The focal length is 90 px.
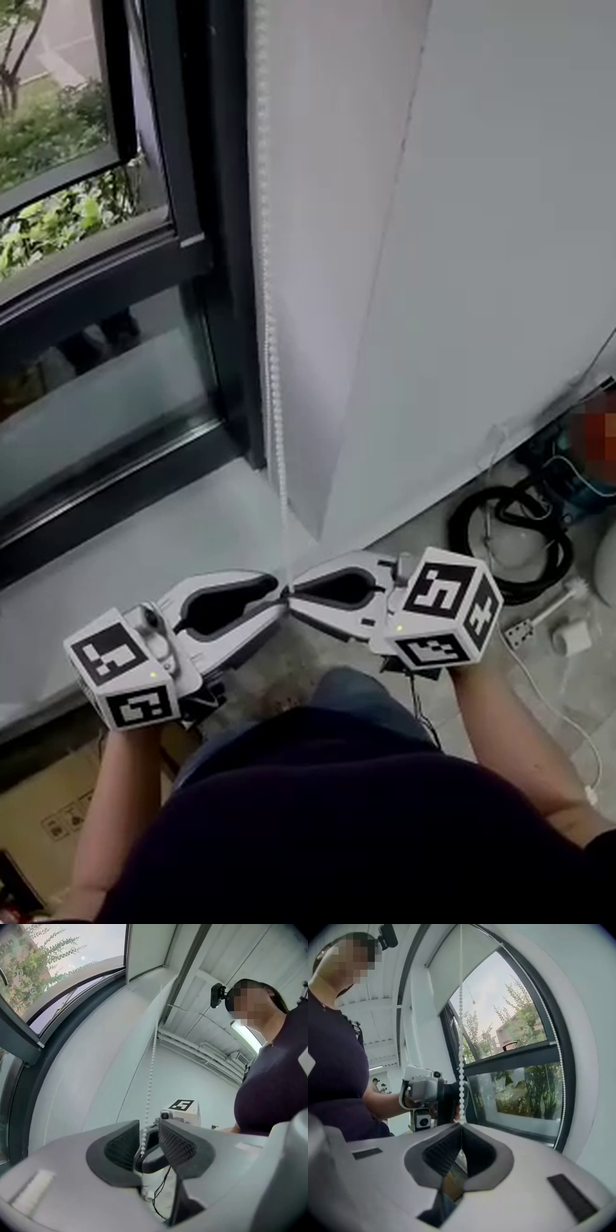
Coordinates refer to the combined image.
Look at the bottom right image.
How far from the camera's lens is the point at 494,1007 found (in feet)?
1.835

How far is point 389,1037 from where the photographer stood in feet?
7.995

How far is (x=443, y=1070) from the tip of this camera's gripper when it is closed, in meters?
0.669

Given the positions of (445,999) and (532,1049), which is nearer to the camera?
(532,1049)

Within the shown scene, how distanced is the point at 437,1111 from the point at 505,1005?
75.2 centimetres

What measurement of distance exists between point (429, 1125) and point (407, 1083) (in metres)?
0.097

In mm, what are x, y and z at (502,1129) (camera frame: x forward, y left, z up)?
(730, -376, -480)

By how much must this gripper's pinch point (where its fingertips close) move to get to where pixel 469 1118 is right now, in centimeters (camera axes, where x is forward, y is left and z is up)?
(76.7, -8.0, -36.1)

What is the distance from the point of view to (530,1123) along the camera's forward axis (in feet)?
1.921

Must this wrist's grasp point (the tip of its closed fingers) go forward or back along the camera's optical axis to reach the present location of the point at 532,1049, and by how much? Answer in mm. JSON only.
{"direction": "forward", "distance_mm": 228}

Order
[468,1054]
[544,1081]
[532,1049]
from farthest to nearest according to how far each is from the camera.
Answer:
[468,1054], [544,1081], [532,1049]

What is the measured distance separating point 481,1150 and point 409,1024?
194.7 centimetres

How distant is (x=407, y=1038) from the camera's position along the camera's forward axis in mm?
1367

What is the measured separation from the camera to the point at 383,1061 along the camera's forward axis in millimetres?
3396

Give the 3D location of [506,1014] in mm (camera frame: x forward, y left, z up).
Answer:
(524, -311, 452)

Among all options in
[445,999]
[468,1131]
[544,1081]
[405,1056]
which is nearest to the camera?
[468,1131]

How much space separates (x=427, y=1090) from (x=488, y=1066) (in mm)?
515

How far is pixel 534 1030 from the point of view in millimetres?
432

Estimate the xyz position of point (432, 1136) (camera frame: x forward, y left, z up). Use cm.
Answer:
(7.1, 2.7, -5.2)

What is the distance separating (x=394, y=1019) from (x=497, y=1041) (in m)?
2.404

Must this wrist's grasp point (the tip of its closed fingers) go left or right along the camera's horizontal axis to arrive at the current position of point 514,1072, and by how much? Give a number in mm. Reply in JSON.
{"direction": "right", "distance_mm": 405}

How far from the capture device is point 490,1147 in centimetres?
6.0

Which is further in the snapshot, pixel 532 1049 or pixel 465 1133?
pixel 532 1049

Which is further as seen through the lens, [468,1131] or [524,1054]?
[524,1054]

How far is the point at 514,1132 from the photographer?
2.083 ft

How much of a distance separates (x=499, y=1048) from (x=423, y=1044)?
60.3 cm

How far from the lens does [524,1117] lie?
2.083 feet
